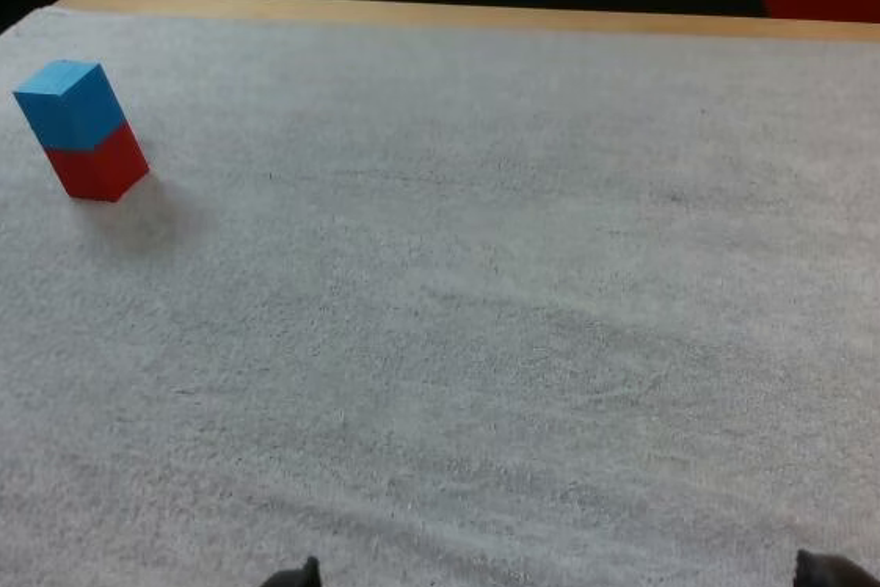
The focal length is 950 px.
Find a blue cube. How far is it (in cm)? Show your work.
Location: (68, 102)
Endpoints: (49, 65), (93, 146)
Apparent size = sqrt((93 - 49)**2 + (146 - 65)**2) = 92 px
Real size ~ 5.7 cm
Depth = focal length * real size / apparent size = 950 * 5.7 / 92 = 58.9 cm
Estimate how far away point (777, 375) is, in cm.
44.2
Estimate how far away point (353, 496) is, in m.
0.425
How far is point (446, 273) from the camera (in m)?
0.529
